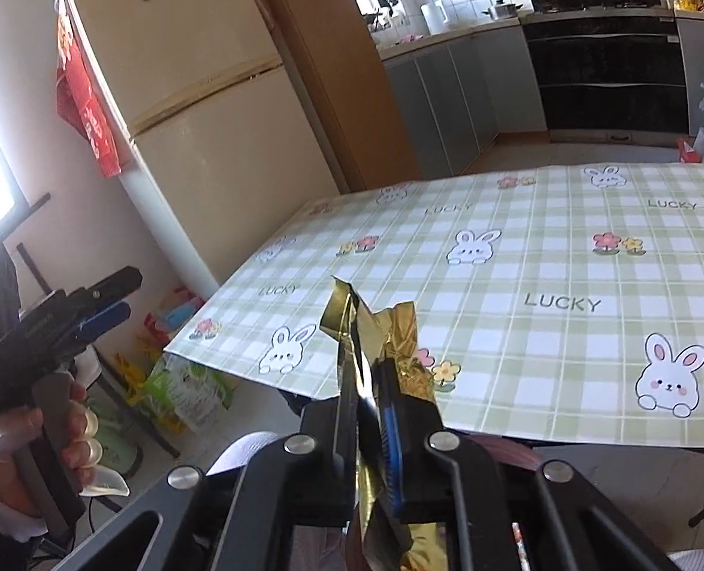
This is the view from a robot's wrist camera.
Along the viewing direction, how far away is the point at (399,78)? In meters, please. Looking through the camera, the point at (399,78) is about 1.303 meters away.
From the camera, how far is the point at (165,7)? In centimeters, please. From the lens, the point at (165,7) is about 60.5 centimeters away.
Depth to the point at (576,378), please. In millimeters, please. The estimated depth of the point at (576,378) from the camera is 298 millimeters.
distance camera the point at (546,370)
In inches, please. Relative to the camera, the point at (546,370) sits at a depth of 12.7 inches.
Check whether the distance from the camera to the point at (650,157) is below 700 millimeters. no
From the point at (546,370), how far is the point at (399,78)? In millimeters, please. The vector from the point at (546,370) to the point at (399,78) has a length of 1340 millimeters.
